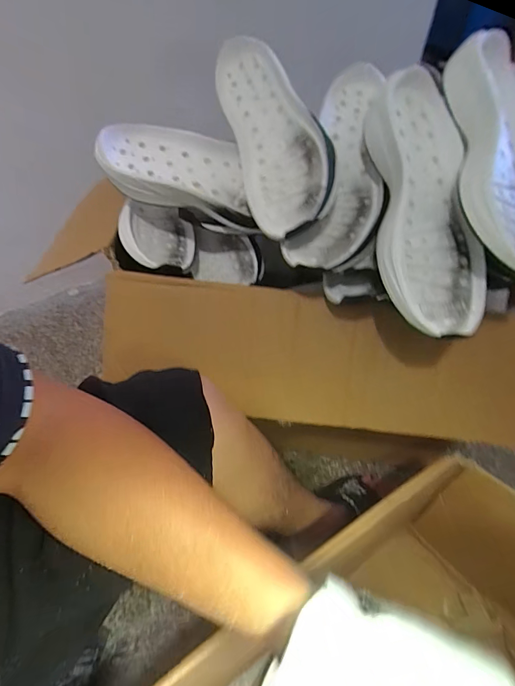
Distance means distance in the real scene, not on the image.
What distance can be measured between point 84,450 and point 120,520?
0.161 ft

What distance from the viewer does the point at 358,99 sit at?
53.5cm

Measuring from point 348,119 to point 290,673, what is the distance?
59.4cm

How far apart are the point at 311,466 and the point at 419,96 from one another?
26.45 inches

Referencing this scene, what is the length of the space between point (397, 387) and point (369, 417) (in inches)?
2.17

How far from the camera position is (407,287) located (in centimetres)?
38.9

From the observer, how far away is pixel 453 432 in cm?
49.2

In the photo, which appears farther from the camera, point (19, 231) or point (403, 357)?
point (19, 231)

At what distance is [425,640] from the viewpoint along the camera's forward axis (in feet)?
0.760

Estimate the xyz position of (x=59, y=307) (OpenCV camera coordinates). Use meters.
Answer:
(-0.568, -0.102, 1.092)

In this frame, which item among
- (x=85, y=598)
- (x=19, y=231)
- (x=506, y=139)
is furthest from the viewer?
(x=19, y=231)

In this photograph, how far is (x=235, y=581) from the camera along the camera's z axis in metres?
0.239

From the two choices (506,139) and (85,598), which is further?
(506,139)

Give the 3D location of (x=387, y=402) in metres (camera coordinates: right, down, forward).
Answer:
(0.172, 0.079, 0.503)

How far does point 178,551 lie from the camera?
0.794 feet

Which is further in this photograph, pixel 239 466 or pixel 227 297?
pixel 227 297

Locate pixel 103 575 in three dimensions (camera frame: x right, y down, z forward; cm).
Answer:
(-13.1, 19.8, 32.5)

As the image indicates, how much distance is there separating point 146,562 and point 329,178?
1.332 ft

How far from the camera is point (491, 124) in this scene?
415 mm

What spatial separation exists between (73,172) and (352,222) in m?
0.417

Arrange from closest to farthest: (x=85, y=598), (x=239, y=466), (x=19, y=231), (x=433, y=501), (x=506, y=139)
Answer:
(x=85, y=598) < (x=239, y=466) < (x=506, y=139) < (x=433, y=501) < (x=19, y=231)

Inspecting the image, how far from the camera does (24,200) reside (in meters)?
0.640

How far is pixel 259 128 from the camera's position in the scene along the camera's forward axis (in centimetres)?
50.4
